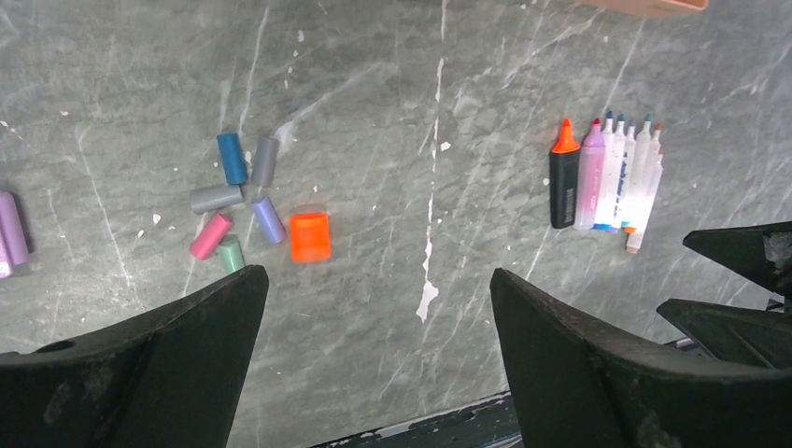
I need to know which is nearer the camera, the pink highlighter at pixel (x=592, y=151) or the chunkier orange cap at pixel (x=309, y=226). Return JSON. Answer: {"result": "chunkier orange cap"}
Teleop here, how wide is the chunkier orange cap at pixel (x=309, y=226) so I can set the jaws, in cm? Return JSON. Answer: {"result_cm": 2.6}
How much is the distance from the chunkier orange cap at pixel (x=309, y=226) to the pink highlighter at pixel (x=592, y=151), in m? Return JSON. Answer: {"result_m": 0.259}
